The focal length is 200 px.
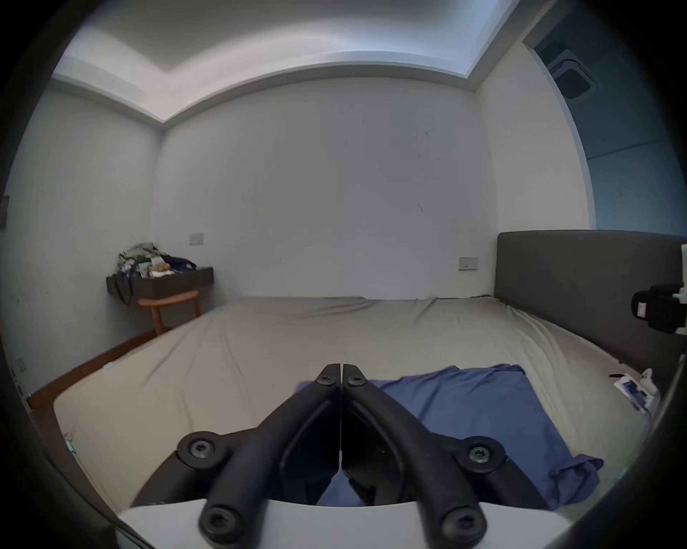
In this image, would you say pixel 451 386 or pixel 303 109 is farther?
pixel 303 109

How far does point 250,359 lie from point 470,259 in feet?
4.908

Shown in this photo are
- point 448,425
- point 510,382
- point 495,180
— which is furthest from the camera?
point 495,180

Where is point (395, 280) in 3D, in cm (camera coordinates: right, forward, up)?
(35.4, 137.9, -3.4)

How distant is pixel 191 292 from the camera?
112.3 cm

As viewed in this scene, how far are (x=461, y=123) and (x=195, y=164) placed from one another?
2.308 meters

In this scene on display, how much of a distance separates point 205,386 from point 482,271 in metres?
1.738

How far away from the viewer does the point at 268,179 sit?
133.3cm

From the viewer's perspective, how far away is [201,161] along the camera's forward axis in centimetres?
133.1

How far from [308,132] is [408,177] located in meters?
0.809

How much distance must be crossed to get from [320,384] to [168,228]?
2200 millimetres

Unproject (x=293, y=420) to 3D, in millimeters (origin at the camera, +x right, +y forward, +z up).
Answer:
(-18, 59, -51)

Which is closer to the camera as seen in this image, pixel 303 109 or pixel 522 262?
pixel 522 262

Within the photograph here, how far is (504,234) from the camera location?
1.148 meters

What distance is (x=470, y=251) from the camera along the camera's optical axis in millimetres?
1310

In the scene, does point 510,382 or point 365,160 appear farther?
point 365,160

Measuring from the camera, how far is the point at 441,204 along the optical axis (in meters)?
1.281

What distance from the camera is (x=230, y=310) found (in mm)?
1116

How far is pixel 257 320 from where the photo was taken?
3.245 feet

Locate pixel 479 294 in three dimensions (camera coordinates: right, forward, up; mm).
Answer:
(1045, 1349, -146)

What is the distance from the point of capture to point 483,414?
1.095ft

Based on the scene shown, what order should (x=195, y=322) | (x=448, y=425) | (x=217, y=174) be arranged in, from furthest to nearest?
(x=217, y=174) > (x=195, y=322) > (x=448, y=425)

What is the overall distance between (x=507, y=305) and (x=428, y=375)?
3.448 ft
